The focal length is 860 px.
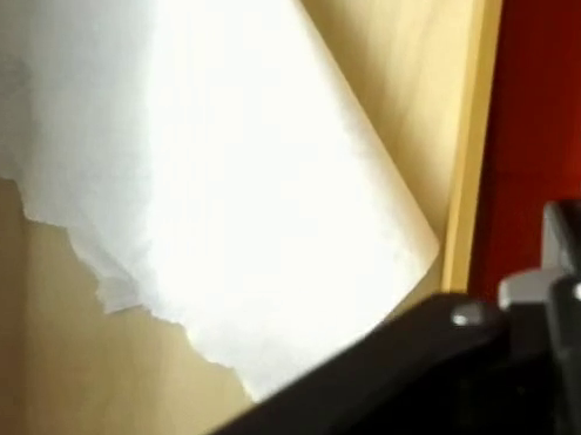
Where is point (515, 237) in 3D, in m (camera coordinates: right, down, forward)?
(0.084, 0.008, 0.313)

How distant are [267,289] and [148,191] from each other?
57 mm

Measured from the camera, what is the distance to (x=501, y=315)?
0.12 meters

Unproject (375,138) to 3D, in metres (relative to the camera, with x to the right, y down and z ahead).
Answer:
(0.031, -0.029, 0.317)

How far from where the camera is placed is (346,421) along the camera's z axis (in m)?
0.10

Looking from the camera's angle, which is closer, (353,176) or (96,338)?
(353,176)

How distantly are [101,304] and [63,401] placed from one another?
0.140 feet

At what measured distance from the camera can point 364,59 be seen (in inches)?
12.64

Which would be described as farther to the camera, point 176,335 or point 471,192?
point 176,335

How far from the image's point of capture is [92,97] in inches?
13.20

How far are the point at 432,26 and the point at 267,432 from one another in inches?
9.54

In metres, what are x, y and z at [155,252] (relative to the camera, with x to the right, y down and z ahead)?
(-0.050, 0.013, 0.344)

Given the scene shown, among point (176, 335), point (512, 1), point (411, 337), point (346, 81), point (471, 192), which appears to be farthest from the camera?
point (176, 335)

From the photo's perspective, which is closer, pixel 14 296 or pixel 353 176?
pixel 353 176

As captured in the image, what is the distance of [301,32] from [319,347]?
119 mm

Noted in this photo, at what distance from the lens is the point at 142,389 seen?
1.176 ft

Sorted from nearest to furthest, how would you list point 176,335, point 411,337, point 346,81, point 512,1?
1. point 411,337
2. point 512,1
3. point 346,81
4. point 176,335

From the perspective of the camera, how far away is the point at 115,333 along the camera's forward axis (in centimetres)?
35.5

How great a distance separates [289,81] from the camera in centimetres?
31.5

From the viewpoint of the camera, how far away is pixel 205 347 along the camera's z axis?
0.35m

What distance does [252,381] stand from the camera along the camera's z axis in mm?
348

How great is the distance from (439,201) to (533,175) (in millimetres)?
37

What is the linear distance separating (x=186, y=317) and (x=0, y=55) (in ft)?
0.39
